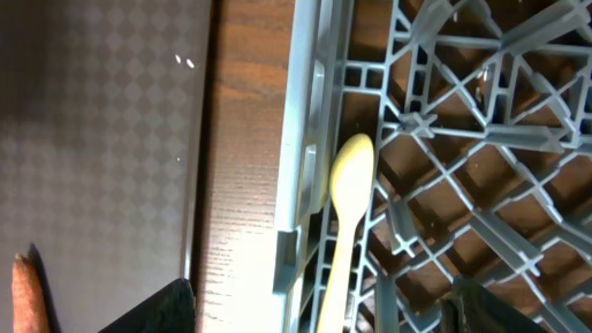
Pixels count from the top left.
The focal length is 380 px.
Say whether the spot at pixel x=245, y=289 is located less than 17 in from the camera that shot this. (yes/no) yes
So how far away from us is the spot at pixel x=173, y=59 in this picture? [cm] 27.5 cm or so.
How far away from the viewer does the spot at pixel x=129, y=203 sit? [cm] Depth: 29.5 cm.
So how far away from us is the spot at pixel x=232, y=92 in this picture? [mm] Close to 269 mm.
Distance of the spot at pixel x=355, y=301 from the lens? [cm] Somewhere near 25.2 cm.
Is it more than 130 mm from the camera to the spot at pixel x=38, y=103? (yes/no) yes
